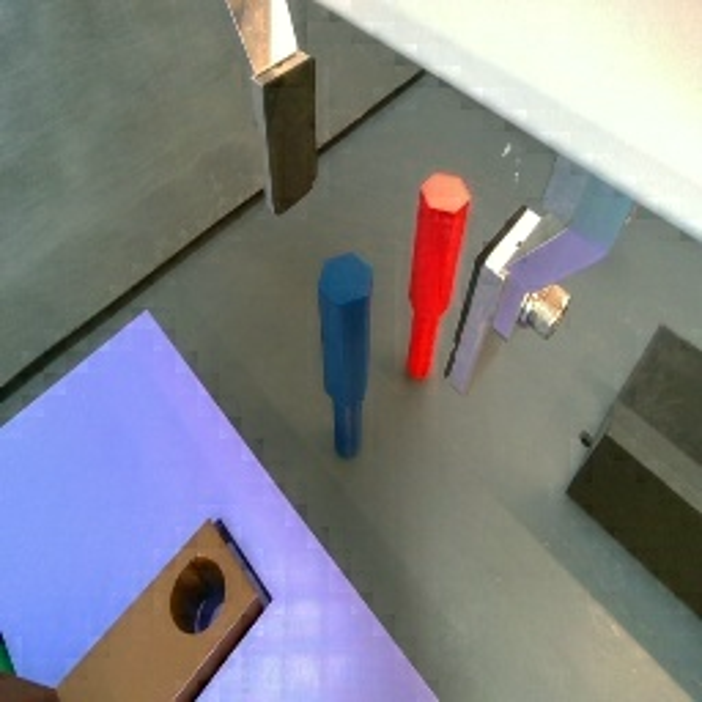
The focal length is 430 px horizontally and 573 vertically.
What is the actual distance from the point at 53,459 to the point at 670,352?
0.313 metres

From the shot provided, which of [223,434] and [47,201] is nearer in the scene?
[223,434]

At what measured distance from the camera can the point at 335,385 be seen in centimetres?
20.0

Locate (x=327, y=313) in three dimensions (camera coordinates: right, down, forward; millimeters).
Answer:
(-6, -12, 172)

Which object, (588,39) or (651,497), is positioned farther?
(651,497)

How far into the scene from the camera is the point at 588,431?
9.77 inches

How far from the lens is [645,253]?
31.7cm

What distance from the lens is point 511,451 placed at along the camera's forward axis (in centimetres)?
24.3

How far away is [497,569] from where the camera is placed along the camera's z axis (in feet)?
0.700

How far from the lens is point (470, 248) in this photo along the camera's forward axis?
32.2cm

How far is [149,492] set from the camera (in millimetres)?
178

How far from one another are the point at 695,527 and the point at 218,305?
277 mm

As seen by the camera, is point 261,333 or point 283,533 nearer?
point 283,533

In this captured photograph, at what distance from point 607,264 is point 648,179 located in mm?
294

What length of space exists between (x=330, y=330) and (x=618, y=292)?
0.771 ft

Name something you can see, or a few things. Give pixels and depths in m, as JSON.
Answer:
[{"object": "board", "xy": [165, 618], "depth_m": 0.146}]

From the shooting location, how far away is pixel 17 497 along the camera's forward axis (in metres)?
0.178

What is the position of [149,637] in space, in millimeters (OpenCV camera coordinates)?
(-65, 71, 143)
